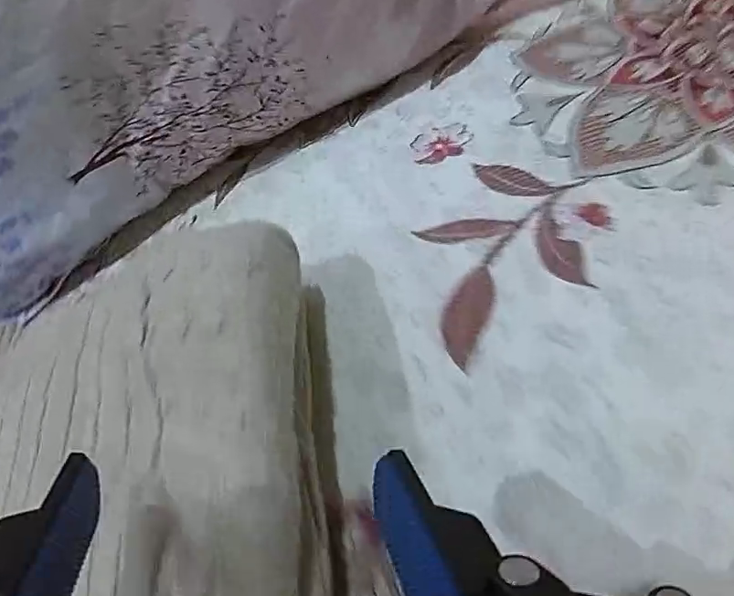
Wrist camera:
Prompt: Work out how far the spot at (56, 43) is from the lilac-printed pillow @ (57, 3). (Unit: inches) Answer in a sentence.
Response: Measured in 3D, the distance from the spot at (56, 43) to the lilac-printed pillow @ (57, 3) is 0.8 inches.

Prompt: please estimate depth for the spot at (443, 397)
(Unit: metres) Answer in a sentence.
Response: The estimated depth of the spot at (443, 397) from the camera is 0.181 metres.

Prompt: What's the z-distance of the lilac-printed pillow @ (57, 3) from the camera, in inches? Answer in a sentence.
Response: In this image, the depth of the lilac-printed pillow @ (57, 3) is roughly 7.7 inches.

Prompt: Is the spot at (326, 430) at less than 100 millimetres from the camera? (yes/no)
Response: no

